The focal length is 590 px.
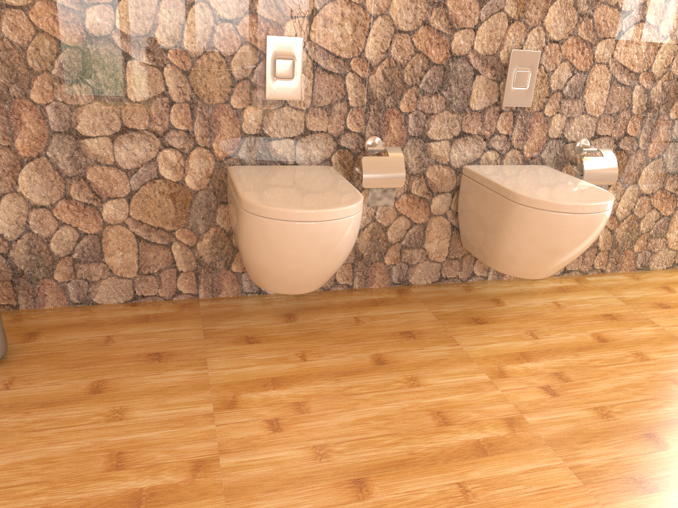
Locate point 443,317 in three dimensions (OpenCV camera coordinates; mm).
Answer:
(384, 233, 2165)

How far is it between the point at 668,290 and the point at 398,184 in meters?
1.38

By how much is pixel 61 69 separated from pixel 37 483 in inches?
45.7

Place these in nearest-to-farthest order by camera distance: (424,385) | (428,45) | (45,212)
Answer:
(424,385) → (45,212) → (428,45)

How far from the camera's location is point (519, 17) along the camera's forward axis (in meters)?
2.07

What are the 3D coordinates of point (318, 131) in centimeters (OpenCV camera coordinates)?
(-7, -42, 203)

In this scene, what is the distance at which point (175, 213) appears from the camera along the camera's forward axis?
2.00 m

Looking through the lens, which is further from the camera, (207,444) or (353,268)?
(353,268)

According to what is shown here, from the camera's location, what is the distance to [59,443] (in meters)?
1.42

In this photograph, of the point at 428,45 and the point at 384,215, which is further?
the point at 384,215

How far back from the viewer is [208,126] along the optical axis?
1.93 metres

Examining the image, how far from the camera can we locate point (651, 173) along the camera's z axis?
249 cm

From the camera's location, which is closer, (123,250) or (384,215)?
(123,250)

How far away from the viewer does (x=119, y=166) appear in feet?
6.22

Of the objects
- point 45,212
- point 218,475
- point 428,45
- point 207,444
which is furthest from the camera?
point 428,45

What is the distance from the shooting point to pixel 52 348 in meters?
1.81

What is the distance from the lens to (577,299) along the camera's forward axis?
2.38 meters

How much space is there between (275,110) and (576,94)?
1163 mm

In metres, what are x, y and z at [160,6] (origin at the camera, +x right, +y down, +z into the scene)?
(-0.53, -0.74, 1.76)

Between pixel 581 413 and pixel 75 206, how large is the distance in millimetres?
1675

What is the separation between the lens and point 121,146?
1.88m

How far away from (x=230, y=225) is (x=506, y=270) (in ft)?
3.27

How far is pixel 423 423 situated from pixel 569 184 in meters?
1.02
